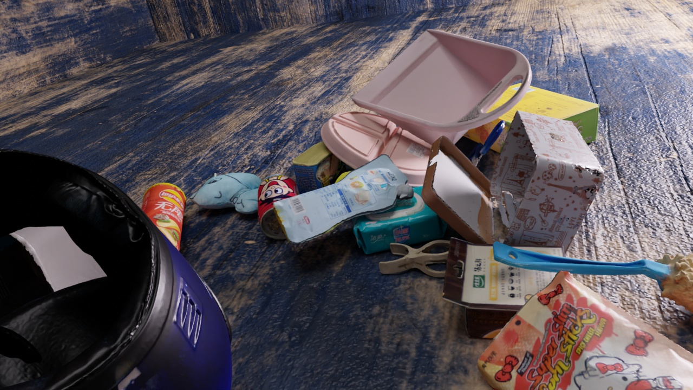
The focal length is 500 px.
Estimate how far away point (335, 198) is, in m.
0.672
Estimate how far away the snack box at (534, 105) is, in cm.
91.9
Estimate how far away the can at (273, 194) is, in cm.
77.1
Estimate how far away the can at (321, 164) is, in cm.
83.8
